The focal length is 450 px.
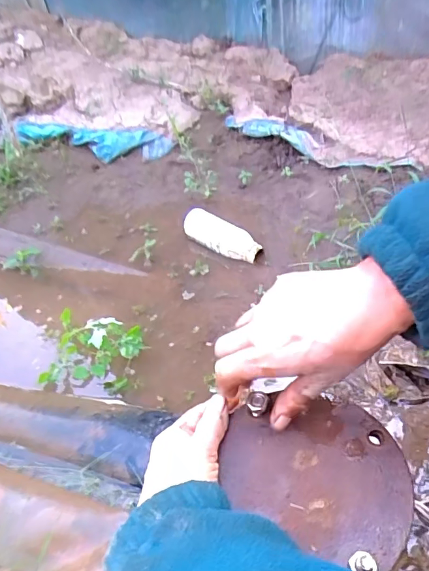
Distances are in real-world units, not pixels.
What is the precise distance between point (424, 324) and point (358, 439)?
110mm

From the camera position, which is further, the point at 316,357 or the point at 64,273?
the point at 64,273

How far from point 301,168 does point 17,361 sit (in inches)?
32.43

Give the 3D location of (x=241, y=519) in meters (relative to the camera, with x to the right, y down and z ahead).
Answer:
(0.014, 0.118, 0.216)

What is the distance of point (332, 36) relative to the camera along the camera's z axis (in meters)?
1.567

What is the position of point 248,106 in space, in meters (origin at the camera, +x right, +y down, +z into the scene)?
(0.111, -0.543, 1.436)

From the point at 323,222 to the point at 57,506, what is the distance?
0.781 metres

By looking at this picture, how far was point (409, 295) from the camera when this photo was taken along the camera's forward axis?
24.5 cm

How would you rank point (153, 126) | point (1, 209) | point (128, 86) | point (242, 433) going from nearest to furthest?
1. point (242, 433)
2. point (1, 209)
3. point (153, 126)
4. point (128, 86)

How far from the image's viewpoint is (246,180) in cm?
119.9

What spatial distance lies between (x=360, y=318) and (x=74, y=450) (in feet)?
1.774

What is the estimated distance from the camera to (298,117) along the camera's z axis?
1.370m

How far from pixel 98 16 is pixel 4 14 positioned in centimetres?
40.3

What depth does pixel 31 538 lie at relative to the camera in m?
0.560

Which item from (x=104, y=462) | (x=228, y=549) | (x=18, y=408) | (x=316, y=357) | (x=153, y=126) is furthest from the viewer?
(x=153, y=126)

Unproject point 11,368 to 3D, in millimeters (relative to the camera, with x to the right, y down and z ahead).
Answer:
(-360, 152, 837)

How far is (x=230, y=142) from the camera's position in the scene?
1363mm

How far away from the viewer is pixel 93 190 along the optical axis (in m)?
1.341

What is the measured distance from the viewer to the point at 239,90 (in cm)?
150.4

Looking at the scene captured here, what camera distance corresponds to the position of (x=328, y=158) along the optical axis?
1216mm

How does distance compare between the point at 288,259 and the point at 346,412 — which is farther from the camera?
the point at 288,259

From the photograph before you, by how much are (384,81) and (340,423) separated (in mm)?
1418

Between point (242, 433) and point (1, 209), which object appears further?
point (1, 209)
